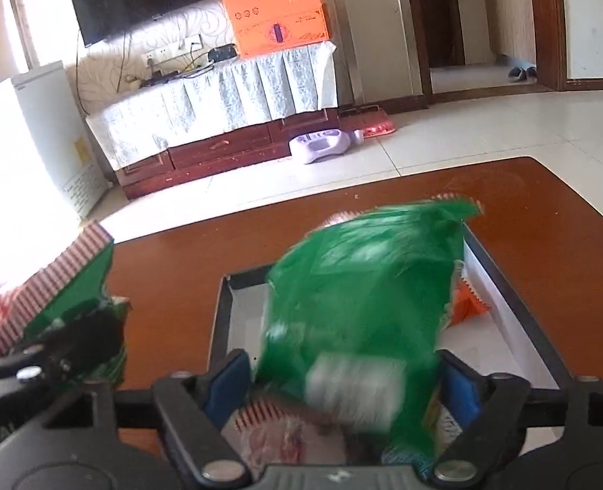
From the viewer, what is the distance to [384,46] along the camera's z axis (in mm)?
1961

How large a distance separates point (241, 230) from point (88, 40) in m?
2.22

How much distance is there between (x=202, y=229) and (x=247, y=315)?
7.71 inches

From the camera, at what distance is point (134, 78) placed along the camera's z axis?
2.06m

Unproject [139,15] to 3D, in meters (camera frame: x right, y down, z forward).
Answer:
(-0.924, -1.264, 1.801)

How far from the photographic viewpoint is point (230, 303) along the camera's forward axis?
254 millimetres

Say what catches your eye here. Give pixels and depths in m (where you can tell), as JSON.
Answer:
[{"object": "orange packet", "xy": [472, 300], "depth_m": 0.223}, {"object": "black-rimmed tray", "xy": [223, 317]}]

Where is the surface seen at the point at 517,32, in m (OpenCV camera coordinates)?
(1.688, -1.764, 2.530)

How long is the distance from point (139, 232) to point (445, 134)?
4.805 feet

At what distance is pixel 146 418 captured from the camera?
0.256 feet

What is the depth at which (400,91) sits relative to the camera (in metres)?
2.10

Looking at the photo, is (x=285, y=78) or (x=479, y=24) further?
(x=479, y=24)

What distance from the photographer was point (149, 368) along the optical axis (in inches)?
10.37

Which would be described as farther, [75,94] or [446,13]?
[446,13]

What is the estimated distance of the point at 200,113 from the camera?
1.76m

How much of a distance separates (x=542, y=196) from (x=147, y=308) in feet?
1.23

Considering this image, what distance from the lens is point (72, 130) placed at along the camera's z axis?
1.96m

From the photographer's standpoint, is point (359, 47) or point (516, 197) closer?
point (516, 197)
